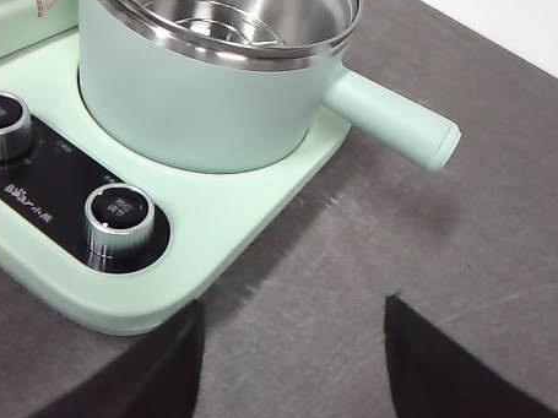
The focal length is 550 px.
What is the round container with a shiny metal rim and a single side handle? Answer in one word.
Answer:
Pot
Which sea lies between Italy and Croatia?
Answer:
The Adriatic Sea
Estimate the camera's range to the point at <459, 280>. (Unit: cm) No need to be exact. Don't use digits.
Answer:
Forty centimetres.
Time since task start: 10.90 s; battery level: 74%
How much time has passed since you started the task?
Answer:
10.90 s have passed since the task started.
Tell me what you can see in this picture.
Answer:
A pale green cooking appliance with silver-sided knobs on a black panel holds a matching pot on a dark grey surface, with two dark gripper fingers at the bottom edge.
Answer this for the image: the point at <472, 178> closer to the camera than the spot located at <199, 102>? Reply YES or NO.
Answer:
NO.
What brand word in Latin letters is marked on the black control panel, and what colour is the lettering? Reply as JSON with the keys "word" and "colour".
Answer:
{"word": "Bear", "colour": "white"}
